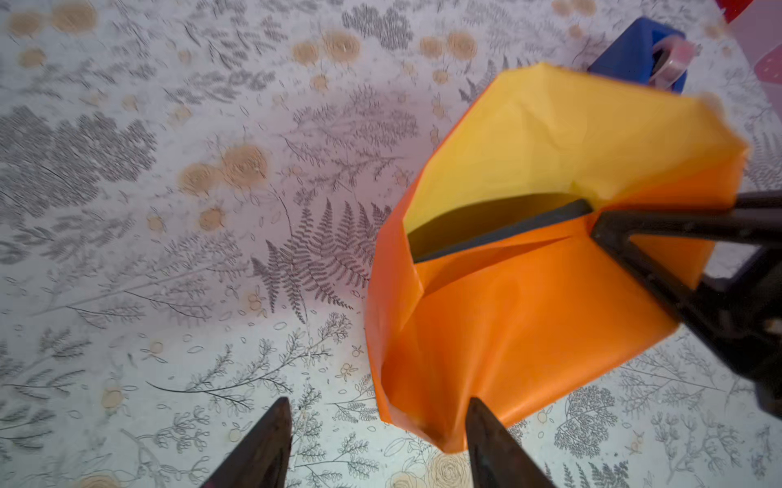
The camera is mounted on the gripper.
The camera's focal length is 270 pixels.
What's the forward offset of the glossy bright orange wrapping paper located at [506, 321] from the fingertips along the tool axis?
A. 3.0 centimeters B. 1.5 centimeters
A.
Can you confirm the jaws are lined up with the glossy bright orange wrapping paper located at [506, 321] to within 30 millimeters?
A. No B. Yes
A.
